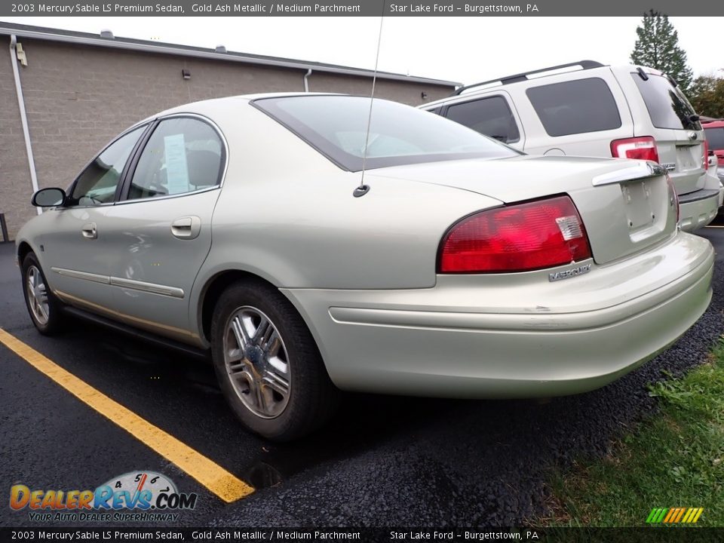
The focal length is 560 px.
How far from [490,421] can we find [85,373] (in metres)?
2.45

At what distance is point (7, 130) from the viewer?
12750 millimetres

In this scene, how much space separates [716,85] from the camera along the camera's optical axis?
32656 millimetres

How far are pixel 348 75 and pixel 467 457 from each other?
1797cm

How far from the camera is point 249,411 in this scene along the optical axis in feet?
8.09

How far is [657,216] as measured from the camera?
7.60ft

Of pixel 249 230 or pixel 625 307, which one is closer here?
pixel 625 307

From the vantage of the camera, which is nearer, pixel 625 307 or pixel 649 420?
pixel 625 307

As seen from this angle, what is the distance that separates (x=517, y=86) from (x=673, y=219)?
3.58 m

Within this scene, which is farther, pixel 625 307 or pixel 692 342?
pixel 692 342

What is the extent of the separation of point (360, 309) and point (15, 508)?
1452 millimetres

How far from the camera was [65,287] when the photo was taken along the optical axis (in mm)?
3803

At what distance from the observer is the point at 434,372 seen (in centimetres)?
185

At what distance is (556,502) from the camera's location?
6.20 ft

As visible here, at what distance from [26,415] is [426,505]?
213cm

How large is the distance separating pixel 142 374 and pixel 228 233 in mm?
1487

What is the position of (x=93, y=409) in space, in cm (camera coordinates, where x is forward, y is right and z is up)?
(288, -138, -71)

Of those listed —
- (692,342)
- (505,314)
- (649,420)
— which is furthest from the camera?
(692,342)

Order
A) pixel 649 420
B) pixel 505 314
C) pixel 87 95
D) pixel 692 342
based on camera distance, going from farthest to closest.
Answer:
1. pixel 87 95
2. pixel 692 342
3. pixel 649 420
4. pixel 505 314

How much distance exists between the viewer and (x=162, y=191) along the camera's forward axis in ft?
9.59

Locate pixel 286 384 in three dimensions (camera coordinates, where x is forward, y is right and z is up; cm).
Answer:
(227, -31, -46)

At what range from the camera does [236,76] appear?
1631cm

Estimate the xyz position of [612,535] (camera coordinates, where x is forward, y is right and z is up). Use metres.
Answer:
(1.71, 0.76, -0.80)
